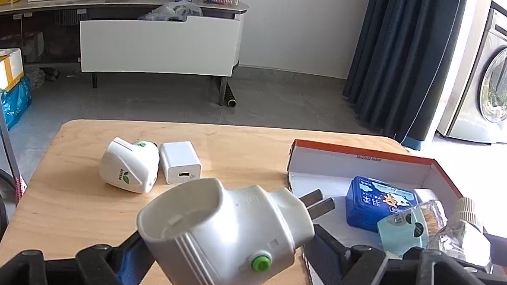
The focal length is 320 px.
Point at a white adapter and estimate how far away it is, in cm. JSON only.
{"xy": [180, 161], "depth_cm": 35.6}
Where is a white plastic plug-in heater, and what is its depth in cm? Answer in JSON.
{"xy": [218, 241], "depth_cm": 10.5}
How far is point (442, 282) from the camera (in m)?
0.075
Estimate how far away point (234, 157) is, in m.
0.420
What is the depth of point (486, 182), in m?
1.224
